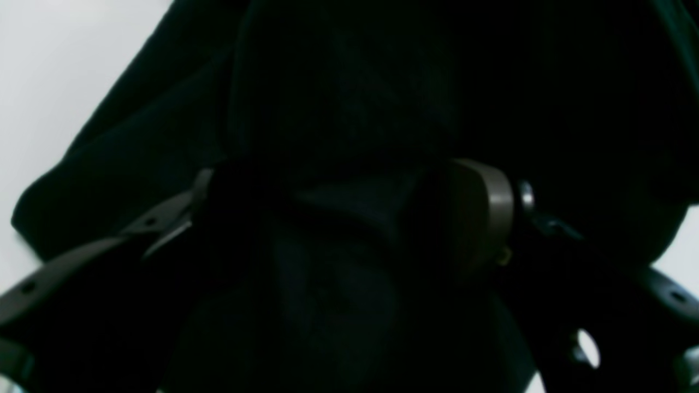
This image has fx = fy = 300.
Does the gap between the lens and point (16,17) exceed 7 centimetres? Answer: yes
